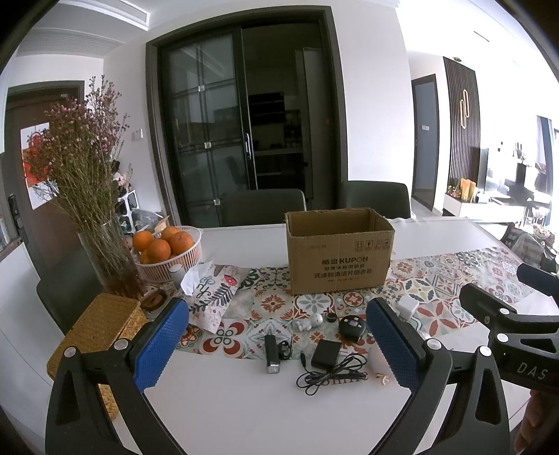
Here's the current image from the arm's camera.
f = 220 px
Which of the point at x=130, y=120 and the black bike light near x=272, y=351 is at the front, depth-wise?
The black bike light near x=272, y=351.
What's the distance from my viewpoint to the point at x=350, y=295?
Around 47.2cm.
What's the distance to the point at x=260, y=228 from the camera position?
Around 84.3cm.
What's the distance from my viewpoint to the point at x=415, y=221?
Around 78.1cm.
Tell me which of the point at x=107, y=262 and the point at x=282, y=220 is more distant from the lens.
The point at x=282, y=220.
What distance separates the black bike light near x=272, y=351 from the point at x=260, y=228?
Around 56.6cm.
